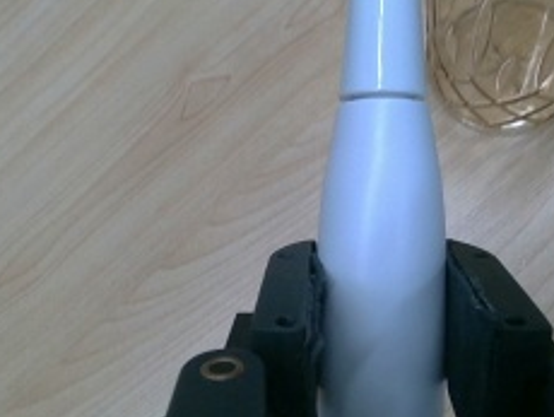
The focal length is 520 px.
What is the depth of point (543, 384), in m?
0.075
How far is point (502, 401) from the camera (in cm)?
7.7
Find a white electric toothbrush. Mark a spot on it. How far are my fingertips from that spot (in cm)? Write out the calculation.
Where the fingertips would meet: pixel (370, 290), depth ≈ 11.4 cm
White electric toothbrush: pixel (384, 220), depth ≈ 8.8 cm
Forward = object depth - fingertip depth = 8.8 - 11.4 = -2.6 cm
Right of the fingertips ≈ 0.0 cm
Down from the fingertips ≈ -1.3 cm
Distance = √(forward² + right² + down²) = √((-2.6)² + 0.0² + (-1.3)²) = 2.9 cm
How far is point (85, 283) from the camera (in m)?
0.248
